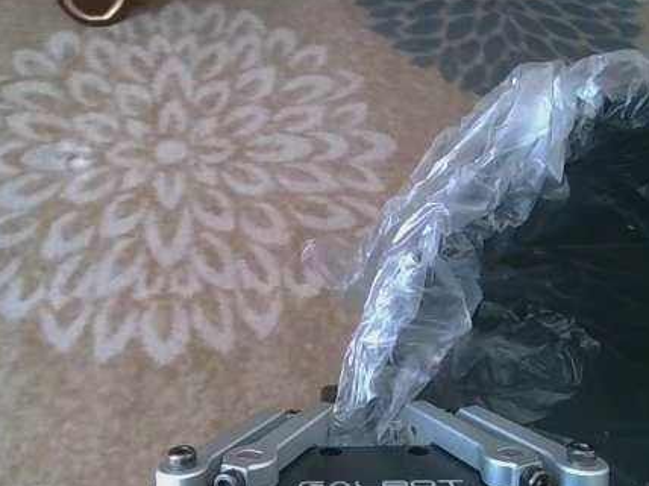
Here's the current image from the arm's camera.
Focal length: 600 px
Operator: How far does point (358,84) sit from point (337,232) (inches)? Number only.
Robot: 7.8
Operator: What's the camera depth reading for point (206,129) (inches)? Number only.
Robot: 24.3
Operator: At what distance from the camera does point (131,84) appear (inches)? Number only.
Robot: 25.2
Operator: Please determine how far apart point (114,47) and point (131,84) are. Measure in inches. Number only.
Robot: 2.3
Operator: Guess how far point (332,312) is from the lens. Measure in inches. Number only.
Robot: 20.7
